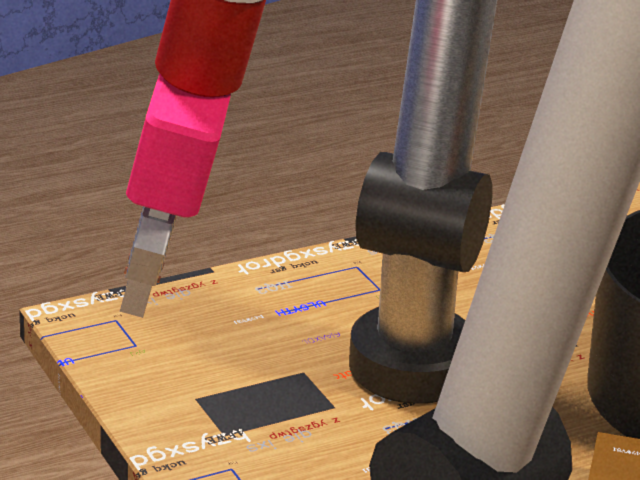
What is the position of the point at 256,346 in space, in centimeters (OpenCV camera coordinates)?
(-4.9, 8.3, 152.7)

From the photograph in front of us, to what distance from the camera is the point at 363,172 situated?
11.330ft

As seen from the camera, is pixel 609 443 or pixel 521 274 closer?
pixel 521 274

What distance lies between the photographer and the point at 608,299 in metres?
1.424

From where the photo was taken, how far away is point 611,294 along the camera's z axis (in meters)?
1.417

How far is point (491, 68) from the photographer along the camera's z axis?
3867 mm

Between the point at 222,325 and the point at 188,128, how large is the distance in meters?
0.417

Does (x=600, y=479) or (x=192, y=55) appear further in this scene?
(x=600, y=479)

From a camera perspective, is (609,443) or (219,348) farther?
(219,348)

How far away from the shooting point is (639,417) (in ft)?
4.673

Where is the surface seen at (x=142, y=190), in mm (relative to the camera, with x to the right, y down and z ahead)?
(-107, -30, 1179)

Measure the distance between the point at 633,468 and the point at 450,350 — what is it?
0.182 metres

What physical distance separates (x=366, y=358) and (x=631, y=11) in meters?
0.609

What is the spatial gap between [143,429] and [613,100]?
60.1 centimetres

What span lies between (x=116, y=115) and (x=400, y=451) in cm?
257.4

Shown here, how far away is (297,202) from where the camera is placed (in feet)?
10.975

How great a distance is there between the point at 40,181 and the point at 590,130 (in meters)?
2.509

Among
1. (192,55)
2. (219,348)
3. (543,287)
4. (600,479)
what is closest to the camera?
(543,287)

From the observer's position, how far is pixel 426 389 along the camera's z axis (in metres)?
1.457

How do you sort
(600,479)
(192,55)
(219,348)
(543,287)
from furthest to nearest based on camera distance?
(219,348), (600,479), (192,55), (543,287)

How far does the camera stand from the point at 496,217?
1728 millimetres

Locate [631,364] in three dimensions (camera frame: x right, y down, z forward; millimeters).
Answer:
(225, 90, 1413)

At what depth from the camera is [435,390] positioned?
4.788 feet
